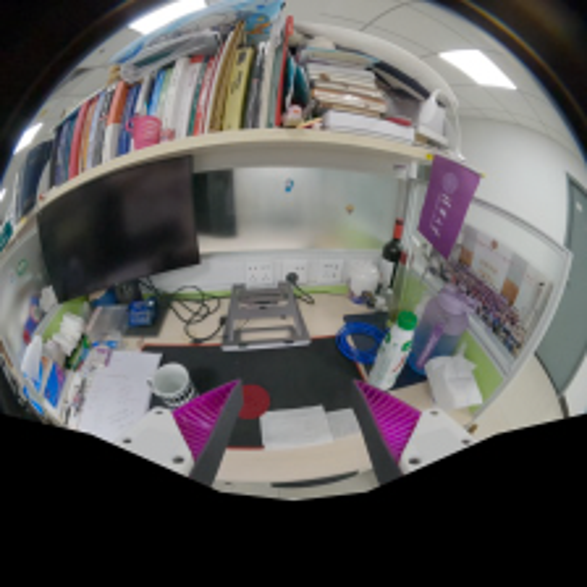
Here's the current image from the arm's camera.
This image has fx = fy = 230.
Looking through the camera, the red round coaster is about 45 centimetres away.
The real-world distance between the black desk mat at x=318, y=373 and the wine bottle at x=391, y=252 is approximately 44 centimetres.
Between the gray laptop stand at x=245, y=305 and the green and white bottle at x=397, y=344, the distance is 44 centimetres.
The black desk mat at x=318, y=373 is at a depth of 51 centimetres.
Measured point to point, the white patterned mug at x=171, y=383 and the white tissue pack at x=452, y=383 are 59 centimetres apart.
